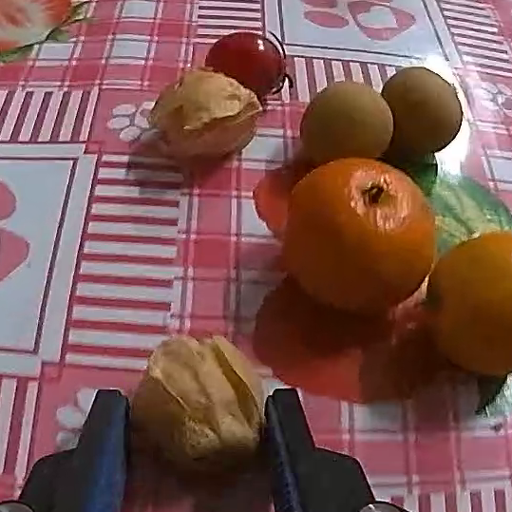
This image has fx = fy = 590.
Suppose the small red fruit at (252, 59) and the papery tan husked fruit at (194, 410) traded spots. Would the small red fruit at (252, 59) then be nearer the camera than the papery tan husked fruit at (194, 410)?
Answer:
yes
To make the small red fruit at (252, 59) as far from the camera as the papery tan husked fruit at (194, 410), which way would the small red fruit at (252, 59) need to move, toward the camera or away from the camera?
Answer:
toward the camera
